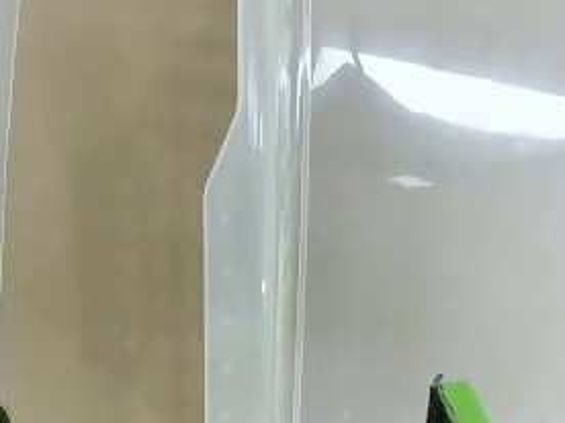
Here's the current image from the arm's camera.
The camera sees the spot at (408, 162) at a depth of 20 centimetres.
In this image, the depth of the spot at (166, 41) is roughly 20 centimetres.
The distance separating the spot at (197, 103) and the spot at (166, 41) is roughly 2 centimetres.
